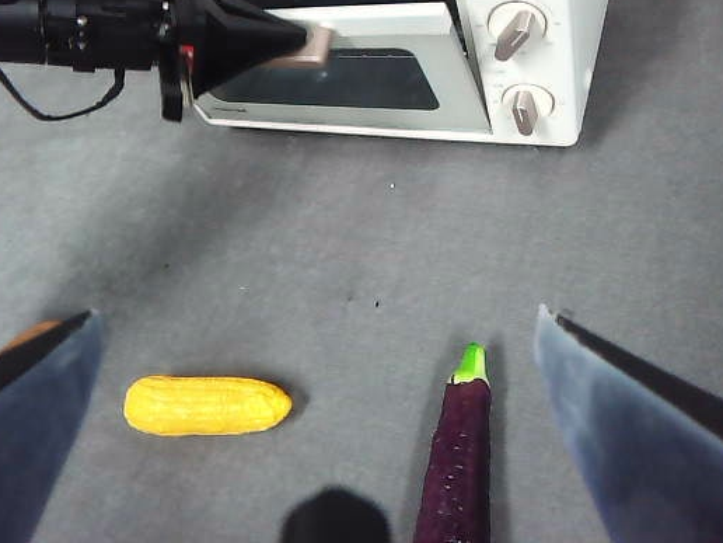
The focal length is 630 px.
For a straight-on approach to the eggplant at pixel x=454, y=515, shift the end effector 7.4 cm right and 22.9 cm down.
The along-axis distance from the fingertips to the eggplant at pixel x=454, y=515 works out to 16.2 cm.
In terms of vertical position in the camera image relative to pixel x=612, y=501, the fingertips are further up.
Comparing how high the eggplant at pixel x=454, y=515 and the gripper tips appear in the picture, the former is lower.
